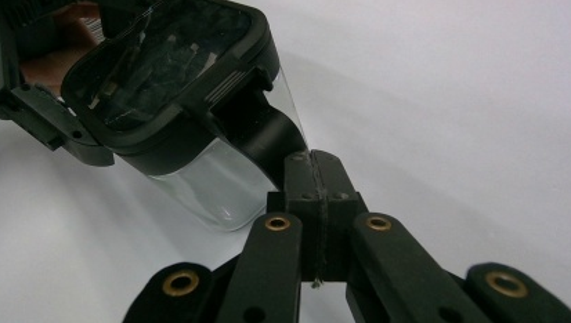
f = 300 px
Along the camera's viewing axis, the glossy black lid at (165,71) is 10.8 centimeters out.
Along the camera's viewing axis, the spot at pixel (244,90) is 8.6 centimeters out.
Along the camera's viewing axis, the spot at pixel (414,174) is 15.5 centimeters out.
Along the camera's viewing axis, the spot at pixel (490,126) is 15.8 centimeters out.
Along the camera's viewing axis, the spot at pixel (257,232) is 6.8 centimeters out.
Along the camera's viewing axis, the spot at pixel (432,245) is 13.5 centimeters out.
